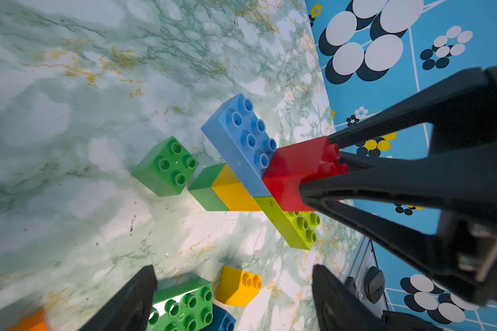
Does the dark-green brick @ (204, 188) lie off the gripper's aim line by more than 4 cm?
no
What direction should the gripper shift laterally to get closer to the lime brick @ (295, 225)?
right
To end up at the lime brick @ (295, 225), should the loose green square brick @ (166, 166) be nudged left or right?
right
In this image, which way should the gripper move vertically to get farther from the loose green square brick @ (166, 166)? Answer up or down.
down
